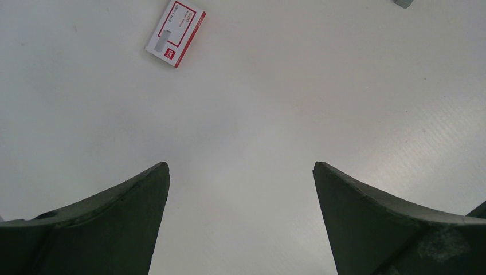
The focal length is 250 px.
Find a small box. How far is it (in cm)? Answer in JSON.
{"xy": [183, 17], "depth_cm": 26.6}
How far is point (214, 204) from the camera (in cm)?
28.3
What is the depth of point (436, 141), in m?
0.26
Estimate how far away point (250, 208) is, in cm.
27.9
